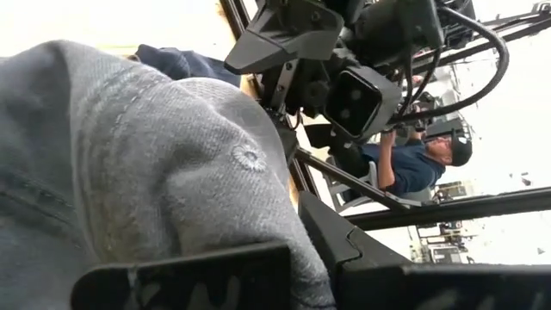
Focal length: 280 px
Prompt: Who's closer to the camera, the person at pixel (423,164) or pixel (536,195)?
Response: Pixel (536,195) is closer.

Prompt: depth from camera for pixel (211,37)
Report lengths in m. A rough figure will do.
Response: It's roughly 0.56 meters from the lens.

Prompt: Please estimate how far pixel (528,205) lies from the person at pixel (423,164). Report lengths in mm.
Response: My estimate is 1331 millimeters.

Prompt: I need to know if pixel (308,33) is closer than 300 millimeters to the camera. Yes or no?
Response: yes

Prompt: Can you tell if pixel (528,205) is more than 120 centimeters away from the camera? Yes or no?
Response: no

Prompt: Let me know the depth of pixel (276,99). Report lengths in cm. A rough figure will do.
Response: 25 centimeters or so.

